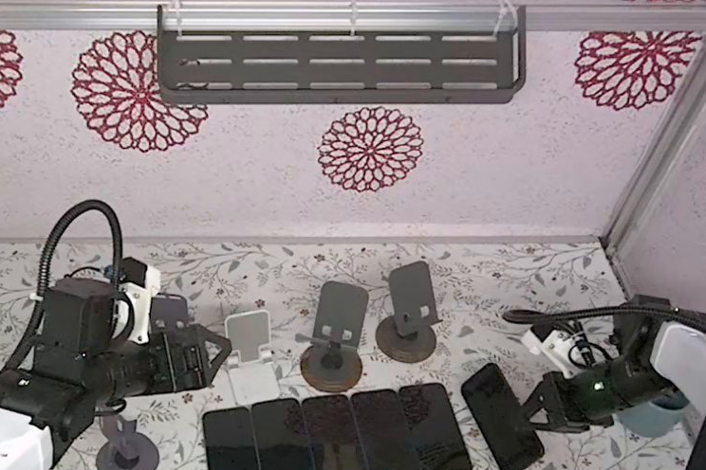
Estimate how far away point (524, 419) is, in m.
0.923
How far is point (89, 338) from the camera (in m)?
0.648
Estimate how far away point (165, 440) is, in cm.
99.5
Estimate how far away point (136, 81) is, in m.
1.047
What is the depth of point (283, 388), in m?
1.046
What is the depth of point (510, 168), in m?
1.171
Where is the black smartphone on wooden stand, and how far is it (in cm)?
(283, 440), 99.5 cm
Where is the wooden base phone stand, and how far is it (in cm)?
(332, 363), 106.1 cm
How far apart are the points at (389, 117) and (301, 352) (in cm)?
39.4
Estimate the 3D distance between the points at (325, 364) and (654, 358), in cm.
45.7
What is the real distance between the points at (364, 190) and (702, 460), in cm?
76.1
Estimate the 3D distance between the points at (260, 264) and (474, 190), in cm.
39.0
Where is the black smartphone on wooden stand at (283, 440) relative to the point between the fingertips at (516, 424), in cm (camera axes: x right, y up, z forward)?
-30.6, -3.2, 6.0
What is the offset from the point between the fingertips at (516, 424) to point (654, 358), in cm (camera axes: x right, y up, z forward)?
5.7, 10.2, -22.0
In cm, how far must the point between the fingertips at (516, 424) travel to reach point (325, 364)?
28.0
